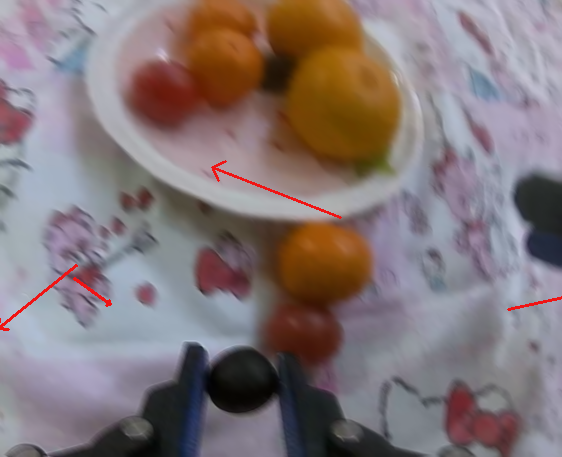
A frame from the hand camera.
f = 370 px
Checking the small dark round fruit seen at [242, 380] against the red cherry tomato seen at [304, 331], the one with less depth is the small dark round fruit.
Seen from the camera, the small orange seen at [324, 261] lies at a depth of 15.3 cm.
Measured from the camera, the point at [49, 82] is 16.5 cm away.
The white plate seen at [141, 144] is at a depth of 15.6 cm.
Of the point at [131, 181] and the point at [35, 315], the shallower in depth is the point at [35, 315].
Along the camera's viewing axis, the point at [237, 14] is 19.9 cm out.
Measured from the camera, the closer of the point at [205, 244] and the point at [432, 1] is the point at [205, 244].
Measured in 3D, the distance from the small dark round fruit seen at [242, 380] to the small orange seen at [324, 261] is 6.4 cm.
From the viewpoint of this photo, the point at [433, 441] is 15.4 cm away.
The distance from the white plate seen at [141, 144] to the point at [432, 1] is 33.7 cm.
